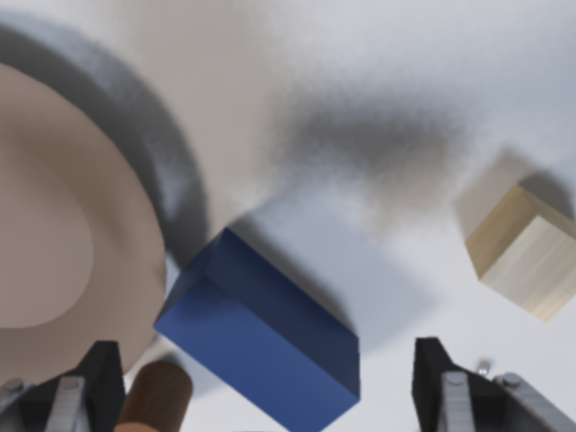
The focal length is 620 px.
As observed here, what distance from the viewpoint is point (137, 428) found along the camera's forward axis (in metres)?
0.23

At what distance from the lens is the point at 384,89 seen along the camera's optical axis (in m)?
0.21

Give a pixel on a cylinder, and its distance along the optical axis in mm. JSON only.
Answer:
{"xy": [151, 415], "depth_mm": 236}

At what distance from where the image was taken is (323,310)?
24.7cm

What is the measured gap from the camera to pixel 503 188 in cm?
22.2

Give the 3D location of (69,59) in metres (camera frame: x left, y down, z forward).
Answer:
(0.076, -0.055, 0.217)

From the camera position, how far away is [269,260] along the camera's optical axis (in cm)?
24.2

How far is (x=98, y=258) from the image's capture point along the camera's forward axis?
0.24m

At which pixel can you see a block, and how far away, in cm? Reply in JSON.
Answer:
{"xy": [263, 336], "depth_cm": 21.1}

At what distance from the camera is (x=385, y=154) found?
0.22 m

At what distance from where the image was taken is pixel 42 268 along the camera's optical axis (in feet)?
0.81

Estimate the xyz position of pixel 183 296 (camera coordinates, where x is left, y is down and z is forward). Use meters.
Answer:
(0.035, 0.027, 0.207)
